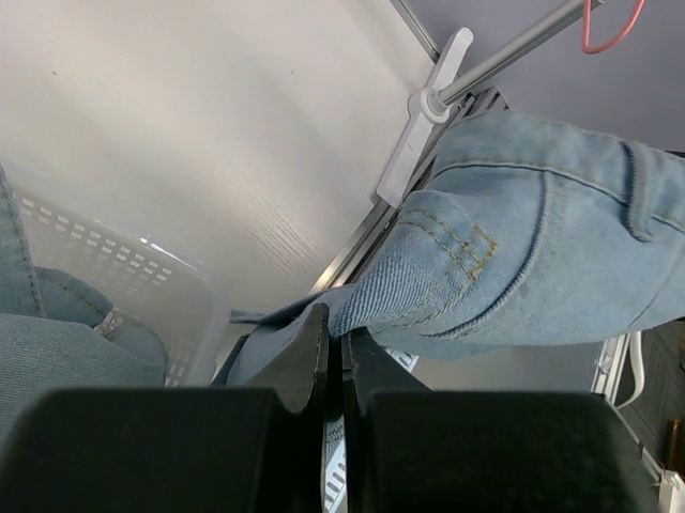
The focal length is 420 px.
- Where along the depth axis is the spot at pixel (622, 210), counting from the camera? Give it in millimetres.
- 166 mm
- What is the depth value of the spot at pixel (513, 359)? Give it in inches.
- 25.6 in
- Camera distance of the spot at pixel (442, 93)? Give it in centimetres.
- 57.6 cm
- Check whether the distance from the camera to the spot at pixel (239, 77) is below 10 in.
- No
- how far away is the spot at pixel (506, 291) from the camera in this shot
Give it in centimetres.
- 14.6 cm
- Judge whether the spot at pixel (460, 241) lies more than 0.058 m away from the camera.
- Yes
